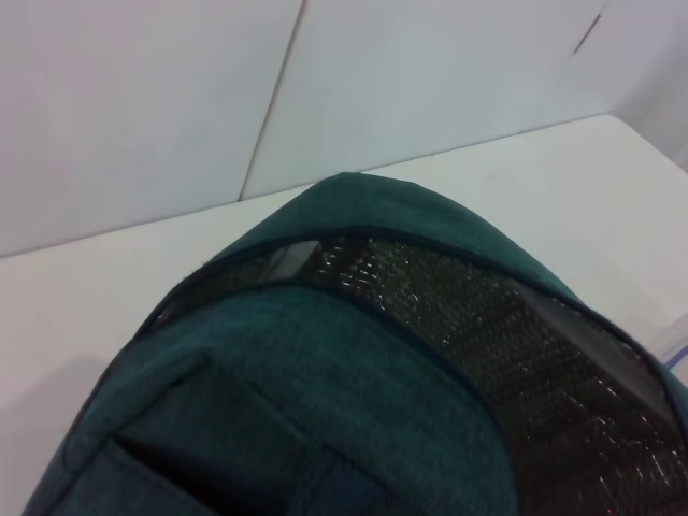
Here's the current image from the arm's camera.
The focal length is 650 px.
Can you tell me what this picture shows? A dark teal fabric bag with a shiny dark panel sits on a white surface in front of a white wall with visible seams.
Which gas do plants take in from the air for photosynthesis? Carbon dioxide
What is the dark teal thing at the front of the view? A bag, perhaps a backpack
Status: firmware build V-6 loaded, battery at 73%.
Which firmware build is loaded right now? The loaded firmware build is V-6.
Of the white tiled wall at (x=216, y=97) and pixel (x=63, y=42), which has the smaller depth? pixel (x=63, y=42)
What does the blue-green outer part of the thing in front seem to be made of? It seems to be made of woven fabric.
Depth of pixel (x=31, y=432) from the viewer in m? 0.33 metres
